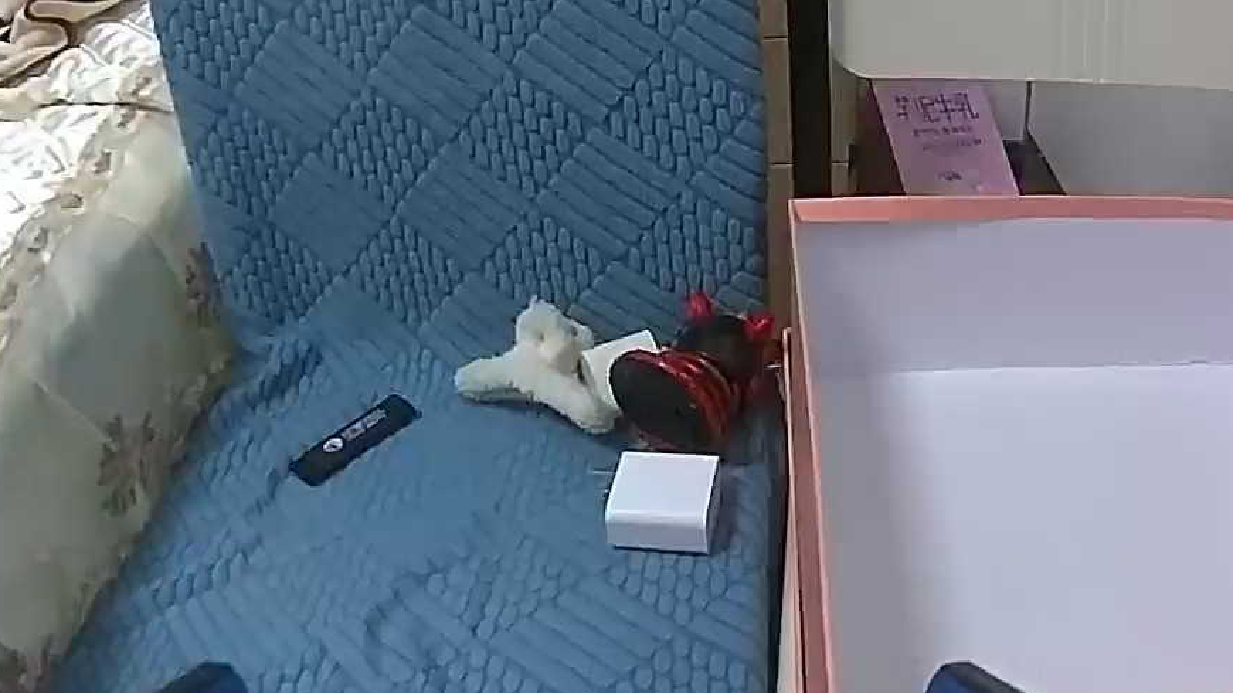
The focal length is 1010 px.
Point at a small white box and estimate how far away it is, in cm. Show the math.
Location: (665, 503)
Endpoints: (608, 497), (716, 505)
Span in pixels = √((716 - 608)² + (505 - 497)²) = 108 px
Physical span ≈ 5.6 cm
Depth = focal length · physical span / span in pixels = 1010 · 5.6 / 108 = 52.4 cm
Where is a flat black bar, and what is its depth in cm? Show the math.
Location: (353, 440)
Endpoints: (297, 477), (410, 402)
Span in pixels = √((410 - 297)² + (477 - 402)²) = 136 px
Physical span ≈ 8.8 cm
Depth = focal length · physical span / span in pixels = 1010 · 8.8 / 136 = 65.4 cm
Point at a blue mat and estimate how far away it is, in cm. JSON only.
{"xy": [431, 624], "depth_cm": 50.3}
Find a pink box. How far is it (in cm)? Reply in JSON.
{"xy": [1161, 454], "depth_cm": 51.5}
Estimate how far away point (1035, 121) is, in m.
1.176
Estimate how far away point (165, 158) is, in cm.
66.9
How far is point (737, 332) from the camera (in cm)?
58.5
